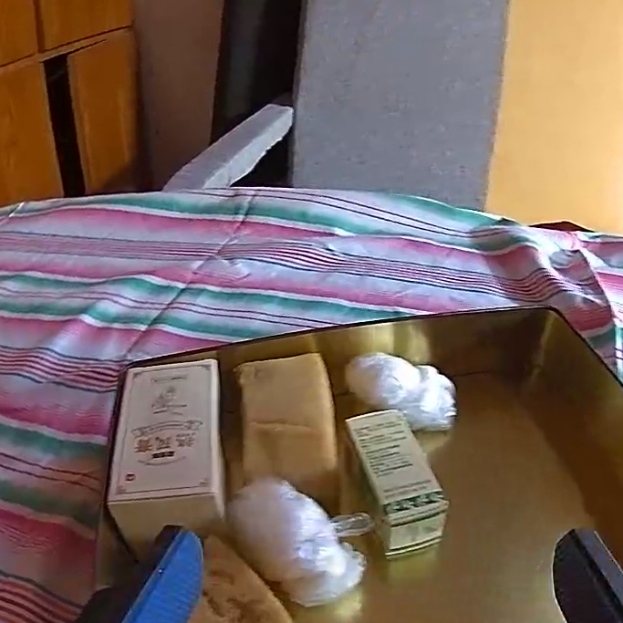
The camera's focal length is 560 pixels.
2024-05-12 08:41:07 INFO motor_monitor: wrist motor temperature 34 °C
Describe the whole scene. A shiny gold tray sits on a striped cloth in pink, green and white, holding small boxes, tan items and bundles of clear plastic. Two gripper fingers reach in at the bottom edge. Behind the cloth are wooden cabinets, a grey panel and a yellow-orange surface.
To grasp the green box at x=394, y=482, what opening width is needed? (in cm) Around 3.3 cm.
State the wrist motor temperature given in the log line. 34 °C
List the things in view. A gold tray, two printed boxes, tan items, two bundles of clear plastic, a striped cloth, wooden cabinets, a grey panel and gripper fingers.
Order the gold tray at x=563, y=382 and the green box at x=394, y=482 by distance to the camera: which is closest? The green box.
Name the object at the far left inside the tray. A white and tan box
